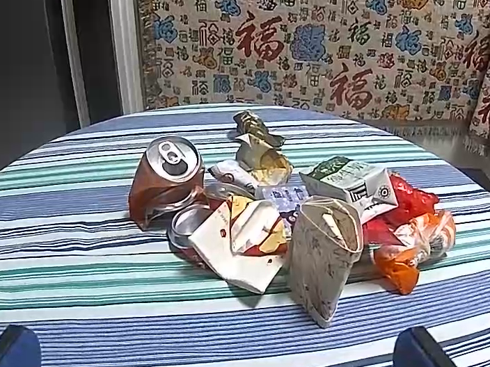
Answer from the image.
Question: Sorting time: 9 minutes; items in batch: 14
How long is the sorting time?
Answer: 9 minutes

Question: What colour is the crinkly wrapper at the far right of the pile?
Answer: The wrapper at the far right of the pile is orange.

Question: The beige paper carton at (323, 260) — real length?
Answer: 0.092 m.

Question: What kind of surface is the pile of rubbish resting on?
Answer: A table with a striped cloth

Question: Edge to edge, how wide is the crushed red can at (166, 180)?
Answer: 0.082 m.

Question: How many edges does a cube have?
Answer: 12 edges

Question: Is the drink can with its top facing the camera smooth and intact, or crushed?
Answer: Crushed

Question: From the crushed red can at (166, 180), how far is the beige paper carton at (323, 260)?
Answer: 0.160 m.

